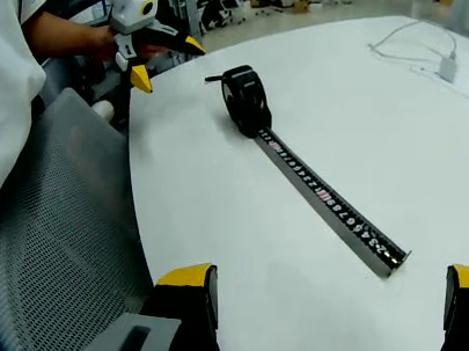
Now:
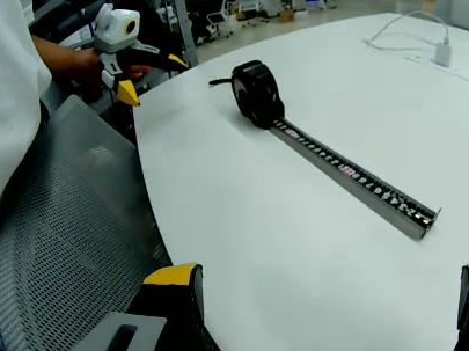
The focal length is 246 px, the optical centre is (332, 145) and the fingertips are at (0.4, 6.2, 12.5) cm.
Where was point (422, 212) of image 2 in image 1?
[392, 251]
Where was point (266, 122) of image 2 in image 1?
[252, 131]
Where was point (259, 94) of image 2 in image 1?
[246, 102]
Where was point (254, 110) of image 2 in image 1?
[240, 118]
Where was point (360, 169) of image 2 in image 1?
[336, 195]
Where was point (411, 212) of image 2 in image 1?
[381, 249]
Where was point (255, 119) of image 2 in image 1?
[241, 127]
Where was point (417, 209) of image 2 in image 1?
[388, 246]
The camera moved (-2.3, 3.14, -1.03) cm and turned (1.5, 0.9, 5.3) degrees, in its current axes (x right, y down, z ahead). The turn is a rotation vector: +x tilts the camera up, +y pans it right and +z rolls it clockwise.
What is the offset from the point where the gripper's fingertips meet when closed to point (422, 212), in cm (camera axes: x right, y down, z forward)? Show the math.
In image 1: (392, 251)
Lens distortion: too large to triangulate
Estimated depth ≈ 20.2 cm
Right of the camera ≈ 8.0 cm
Down from the camera ≈ 5.9 cm
From the fingertips = (right, down, depth) - fingertips = (8.0, 5.9, 20.2) - (0.4, 6.2, 12.5) = (7.6, -0.3, 7.7) cm
Between the fingers? no
